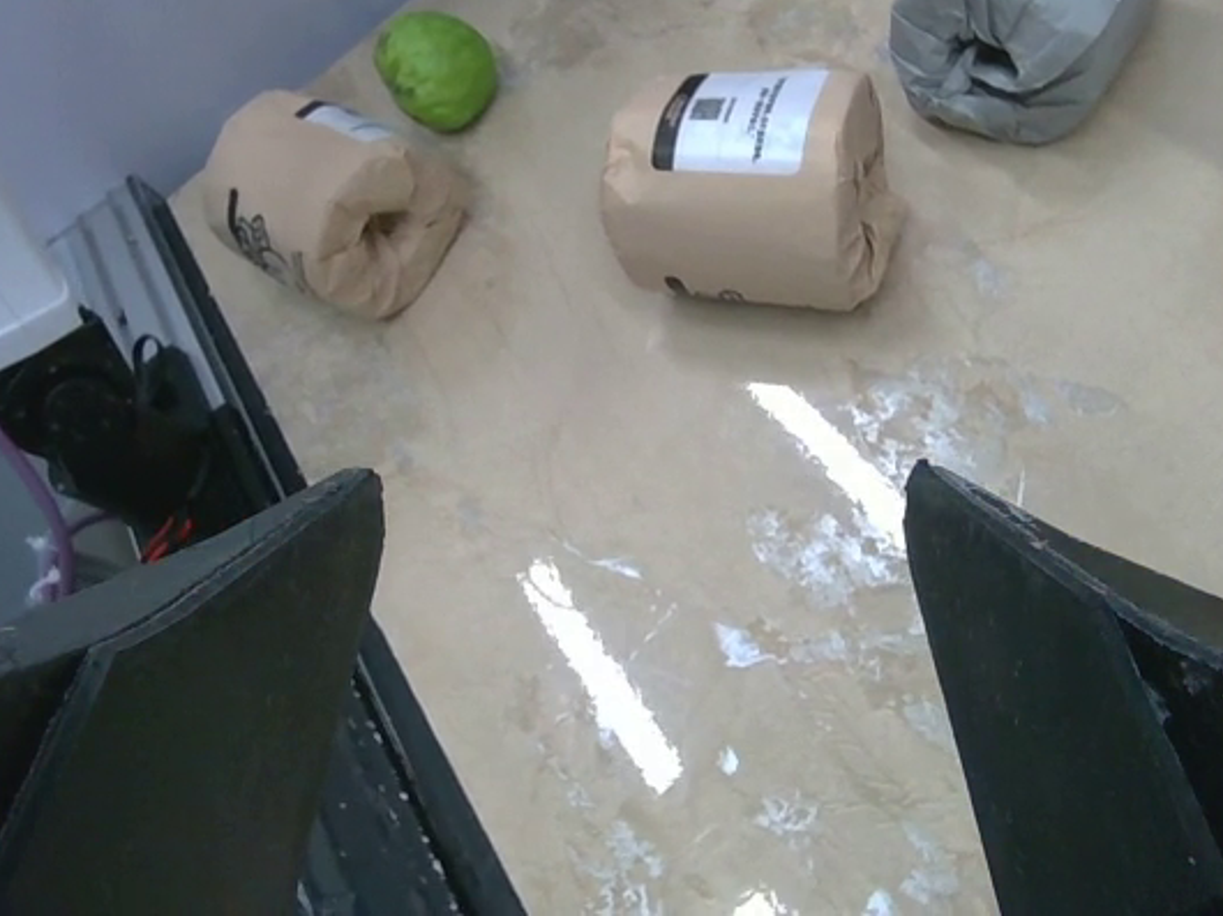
Prompt: Point to a tan roll, then give the depth in cm.
Response: (748, 183), 38.7 cm

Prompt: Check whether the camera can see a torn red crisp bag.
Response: No

